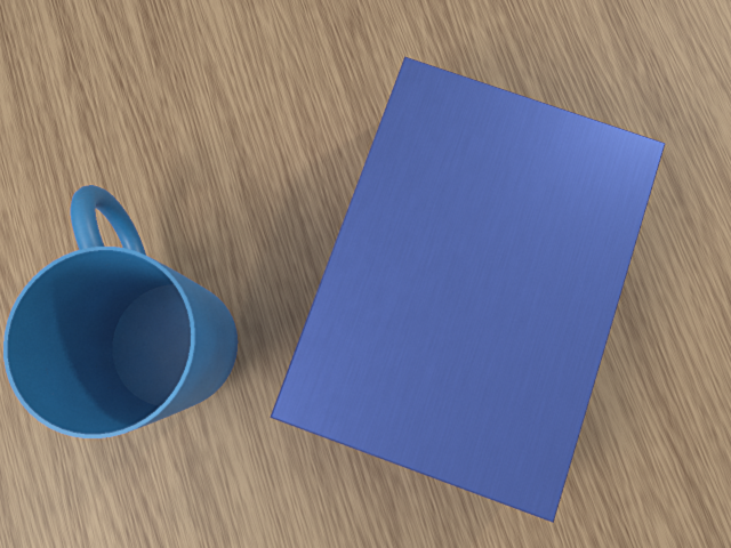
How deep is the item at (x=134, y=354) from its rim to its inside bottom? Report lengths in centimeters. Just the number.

8.7

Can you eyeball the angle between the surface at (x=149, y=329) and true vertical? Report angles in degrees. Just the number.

90

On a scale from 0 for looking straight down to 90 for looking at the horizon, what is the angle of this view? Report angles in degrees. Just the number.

8

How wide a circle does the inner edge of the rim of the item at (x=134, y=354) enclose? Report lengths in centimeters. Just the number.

7.3

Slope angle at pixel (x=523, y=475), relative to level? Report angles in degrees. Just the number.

0

